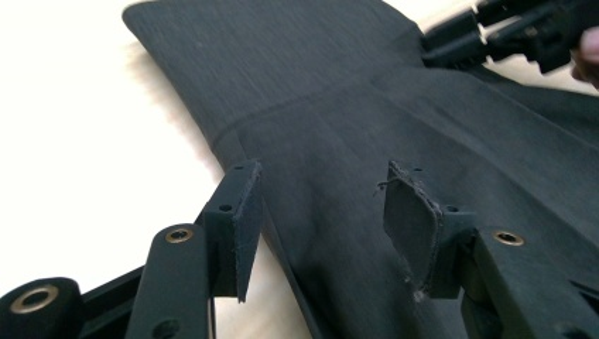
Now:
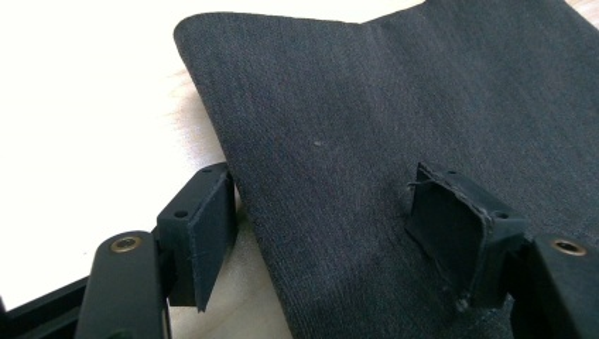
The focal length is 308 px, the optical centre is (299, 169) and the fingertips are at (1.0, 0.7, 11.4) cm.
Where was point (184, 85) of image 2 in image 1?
[133, 46]
